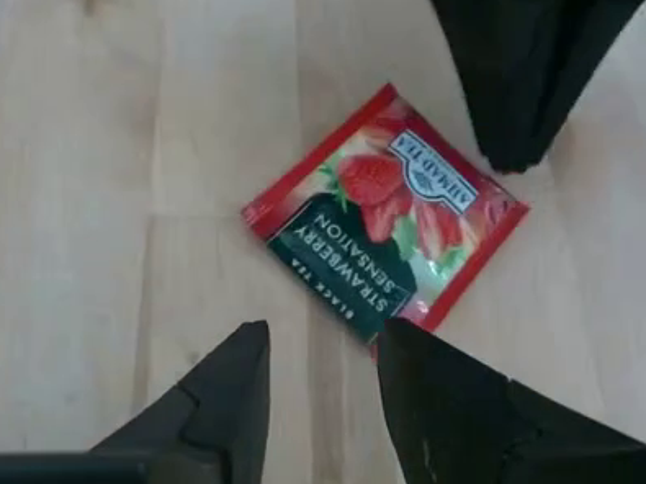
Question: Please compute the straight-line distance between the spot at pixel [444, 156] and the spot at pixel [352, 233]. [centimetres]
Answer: Somewhere around 4.6 centimetres.

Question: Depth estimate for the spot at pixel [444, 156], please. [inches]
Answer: 7.3 inches, roughly.

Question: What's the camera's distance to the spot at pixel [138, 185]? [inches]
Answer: 6.1 inches from the camera.

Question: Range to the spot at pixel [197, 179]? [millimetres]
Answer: I'd say 161 millimetres.

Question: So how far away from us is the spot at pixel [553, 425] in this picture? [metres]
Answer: That's 0.065 metres.

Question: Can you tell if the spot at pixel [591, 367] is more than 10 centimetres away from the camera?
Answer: Yes.

